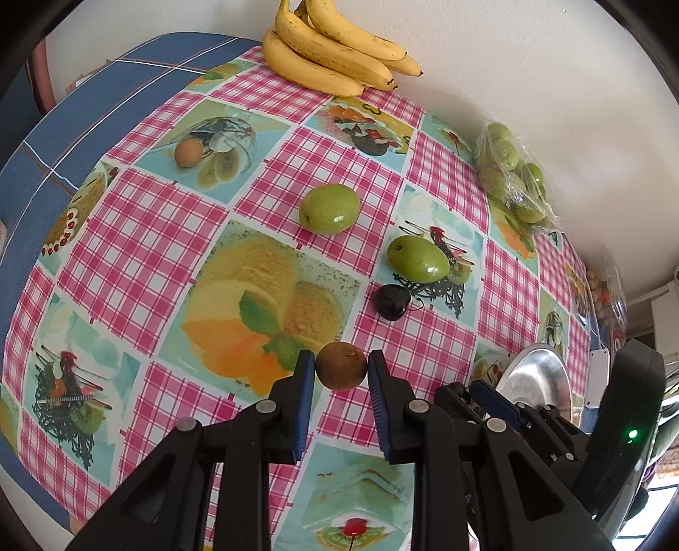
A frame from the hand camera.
Input: How far off is pixel (300, 390) from whoever took this picture? Measure in centimeters. Round it. Digits only.
Output: 9
Input: Based on this photo, what's the distance between the kiwi at (340, 372) and pixel (453, 303)? Measure in centimeters. Round it. Digits only.
Output: 16
Input: At what distance from the camera does the kiwi at (340, 372) appear? Measure in centimeters. Round it. Digits only.
Output: 12
Input: which is nearer, pixel (387, 287) or pixel (224, 364)
Output: pixel (224, 364)
Input: Relative to the camera, is pixel (453, 303) nearer than pixel (253, 353)?
Output: nope
Input: How far back from the lens is pixel (264, 384)? Measure in centimeters. Round it. Digits only.
Output: 16
Input: Along the viewing direction, how far away is pixel (315, 237)? Measure in centimeters. Round it. Digits only.
Output: 20
